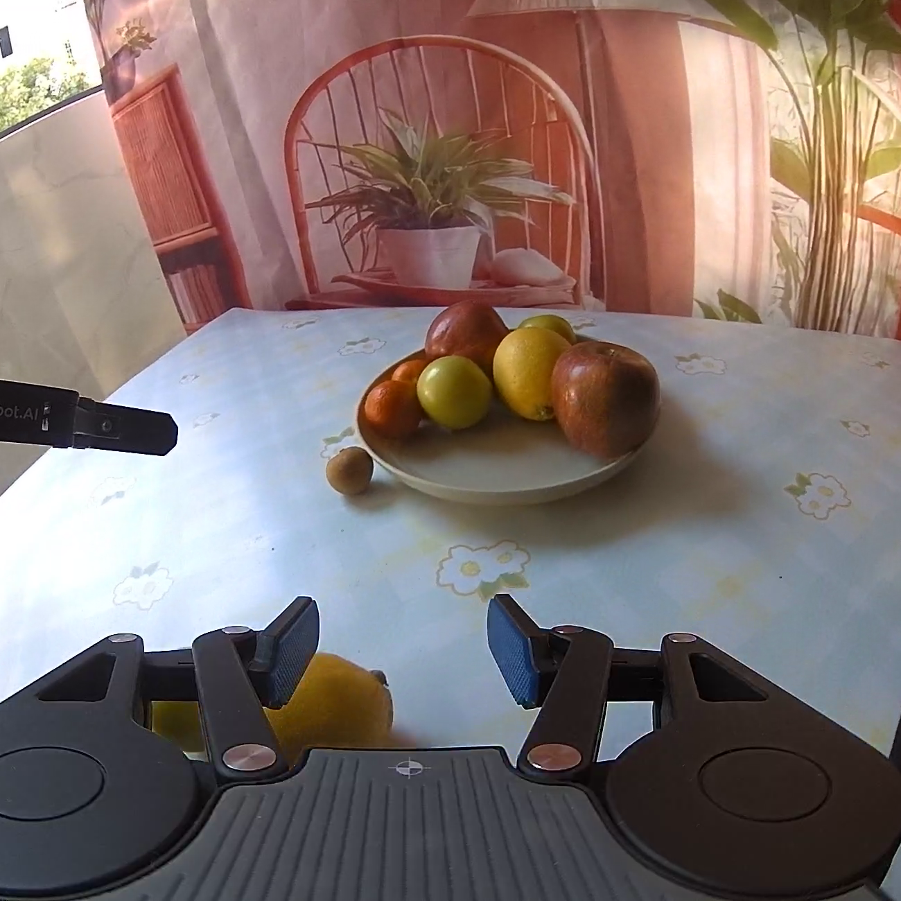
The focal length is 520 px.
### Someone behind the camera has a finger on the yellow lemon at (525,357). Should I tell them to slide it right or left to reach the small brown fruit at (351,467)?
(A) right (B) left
B

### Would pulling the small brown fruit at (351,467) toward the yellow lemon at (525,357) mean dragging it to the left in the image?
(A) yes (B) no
B

